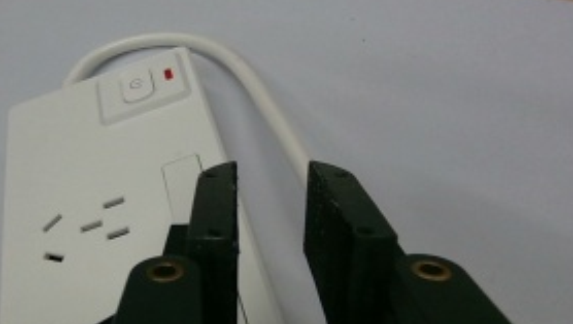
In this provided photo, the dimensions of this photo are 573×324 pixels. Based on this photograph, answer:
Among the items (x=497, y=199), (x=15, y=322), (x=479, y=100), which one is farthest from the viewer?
(x=479, y=100)

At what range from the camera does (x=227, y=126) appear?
7.78 inches

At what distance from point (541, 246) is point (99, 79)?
0.176 metres

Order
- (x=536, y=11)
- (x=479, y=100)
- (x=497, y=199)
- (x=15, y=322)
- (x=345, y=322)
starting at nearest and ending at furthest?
(x=345, y=322) → (x=15, y=322) → (x=497, y=199) → (x=479, y=100) → (x=536, y=11)

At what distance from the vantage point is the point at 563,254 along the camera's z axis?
15.1 cm

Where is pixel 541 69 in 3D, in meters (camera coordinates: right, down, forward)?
(0.103, -0.038, 0.196)

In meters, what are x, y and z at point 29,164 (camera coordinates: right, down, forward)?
(-0.101, 0.001, 0.166)

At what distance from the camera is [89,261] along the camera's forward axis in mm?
139

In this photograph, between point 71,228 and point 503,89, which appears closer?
point 71,228

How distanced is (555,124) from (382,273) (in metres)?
0.136

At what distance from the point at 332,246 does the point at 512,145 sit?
0.390 feet

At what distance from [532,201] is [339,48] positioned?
105mm

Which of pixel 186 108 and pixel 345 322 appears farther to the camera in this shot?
pixel 186 108

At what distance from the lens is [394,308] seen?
0.074 metres

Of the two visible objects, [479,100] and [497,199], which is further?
[479,100]

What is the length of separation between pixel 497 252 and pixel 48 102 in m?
0.183

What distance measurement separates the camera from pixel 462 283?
0.072 m

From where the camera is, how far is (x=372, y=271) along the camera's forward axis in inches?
3.03

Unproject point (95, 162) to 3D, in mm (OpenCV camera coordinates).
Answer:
(-72, 0, 162)

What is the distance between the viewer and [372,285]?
7.8 centimetres

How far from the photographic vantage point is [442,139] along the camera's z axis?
18.2 centimetres

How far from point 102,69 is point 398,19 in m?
0.153

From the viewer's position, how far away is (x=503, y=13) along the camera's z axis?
0.217m
